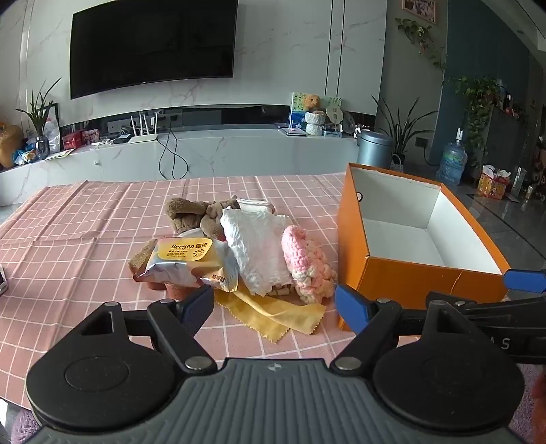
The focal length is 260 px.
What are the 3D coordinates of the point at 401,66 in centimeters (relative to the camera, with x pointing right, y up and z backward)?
(108.2, 138.2, -164.5)

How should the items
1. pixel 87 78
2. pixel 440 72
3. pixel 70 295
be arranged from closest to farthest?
pixel 70 295 → pixel 87 78 → pixel 440 72

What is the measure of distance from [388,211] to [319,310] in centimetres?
30.6

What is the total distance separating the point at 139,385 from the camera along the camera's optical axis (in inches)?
1.90

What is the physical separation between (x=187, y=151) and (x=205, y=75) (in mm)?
520

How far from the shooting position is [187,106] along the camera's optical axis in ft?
5.100

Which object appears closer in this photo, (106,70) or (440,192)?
(440,192)

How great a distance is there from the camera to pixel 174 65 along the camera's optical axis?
1.292 m

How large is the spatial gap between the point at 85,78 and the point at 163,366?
1.968 meters

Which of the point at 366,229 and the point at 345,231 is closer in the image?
the point at 345,231

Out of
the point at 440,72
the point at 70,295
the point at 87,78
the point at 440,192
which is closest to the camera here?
the point at 70,295

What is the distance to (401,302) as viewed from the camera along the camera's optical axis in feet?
0.800

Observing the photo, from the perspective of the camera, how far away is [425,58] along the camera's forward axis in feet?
5.268

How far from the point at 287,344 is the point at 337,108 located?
184.3 cm

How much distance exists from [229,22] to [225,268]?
5.401 feet

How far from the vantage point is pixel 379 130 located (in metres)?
1.931

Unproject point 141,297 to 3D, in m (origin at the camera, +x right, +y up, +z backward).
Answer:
(-0.179, -0.093, -0.302)

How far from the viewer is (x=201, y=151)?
4.959 feet

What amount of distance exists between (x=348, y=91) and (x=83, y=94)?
196.0 centimetres

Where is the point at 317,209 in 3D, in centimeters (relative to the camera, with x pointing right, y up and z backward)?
(9.2, 4.2, -54.3)

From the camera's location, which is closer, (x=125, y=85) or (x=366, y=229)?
(x=366, y=229)

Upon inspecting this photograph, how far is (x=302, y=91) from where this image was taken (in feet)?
5.443

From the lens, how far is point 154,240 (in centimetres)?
35.9
